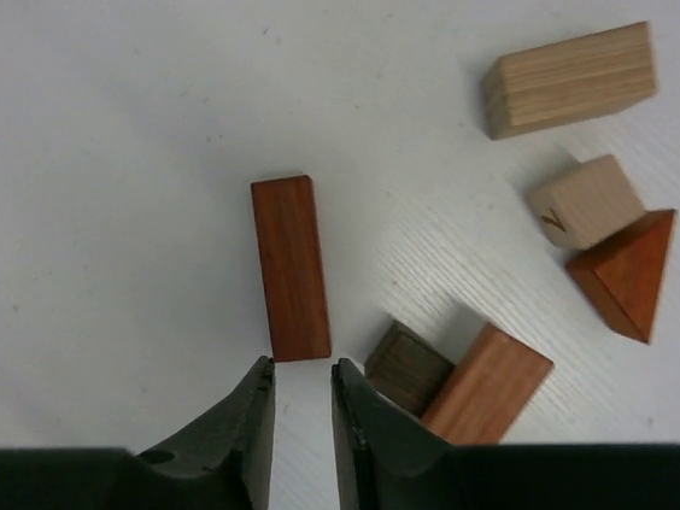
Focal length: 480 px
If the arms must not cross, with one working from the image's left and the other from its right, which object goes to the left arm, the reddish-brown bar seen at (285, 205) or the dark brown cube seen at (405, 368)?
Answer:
the reddish-brown bar
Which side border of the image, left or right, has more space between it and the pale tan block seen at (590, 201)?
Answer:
left
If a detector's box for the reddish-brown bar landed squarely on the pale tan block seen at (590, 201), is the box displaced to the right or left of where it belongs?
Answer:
right
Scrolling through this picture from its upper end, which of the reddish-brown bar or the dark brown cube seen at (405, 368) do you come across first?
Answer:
the reddish-brown bar
